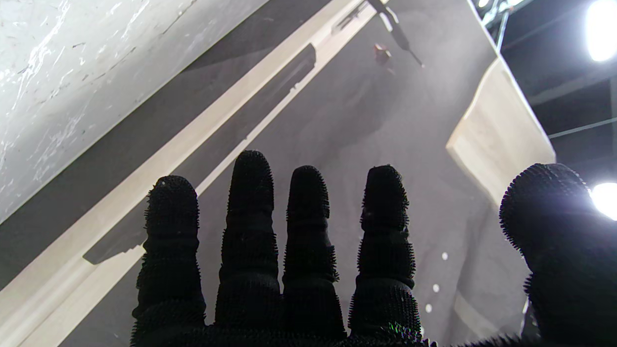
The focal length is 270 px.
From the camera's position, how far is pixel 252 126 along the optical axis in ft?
1.795

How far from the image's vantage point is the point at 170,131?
46.9cm

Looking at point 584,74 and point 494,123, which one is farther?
point 584,74

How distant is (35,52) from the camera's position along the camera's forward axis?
217 mm

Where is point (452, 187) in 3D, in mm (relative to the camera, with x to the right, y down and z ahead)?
(431, 42, 809)

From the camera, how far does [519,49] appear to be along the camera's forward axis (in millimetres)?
2957

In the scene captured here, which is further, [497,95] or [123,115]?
[497,95]

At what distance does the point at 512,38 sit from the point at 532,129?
8.876ft

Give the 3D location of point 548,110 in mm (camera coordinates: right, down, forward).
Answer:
(2532, -663, 2846)

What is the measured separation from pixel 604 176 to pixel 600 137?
383 mm

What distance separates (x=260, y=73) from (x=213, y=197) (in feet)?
0.914

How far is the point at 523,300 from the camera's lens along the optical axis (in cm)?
90.3

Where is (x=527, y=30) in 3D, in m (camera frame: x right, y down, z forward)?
(2.345, -1.526, 2.886)

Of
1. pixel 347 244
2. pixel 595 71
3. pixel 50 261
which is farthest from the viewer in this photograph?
pixel 595 71

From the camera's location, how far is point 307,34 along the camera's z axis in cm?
64.4

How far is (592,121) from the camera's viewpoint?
102.12 inches

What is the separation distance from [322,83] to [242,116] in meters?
0.219

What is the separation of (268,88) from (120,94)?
0.280m

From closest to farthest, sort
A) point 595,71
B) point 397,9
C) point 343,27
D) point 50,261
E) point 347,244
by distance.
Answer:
point 50,261, point 347,244, point 343,27, point 397,9, point 595,71

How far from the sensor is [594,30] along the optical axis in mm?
2301

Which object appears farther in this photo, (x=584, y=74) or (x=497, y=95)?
(x=584, y=74)

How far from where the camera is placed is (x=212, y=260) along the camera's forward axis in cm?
46.4

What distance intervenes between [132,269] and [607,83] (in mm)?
3814
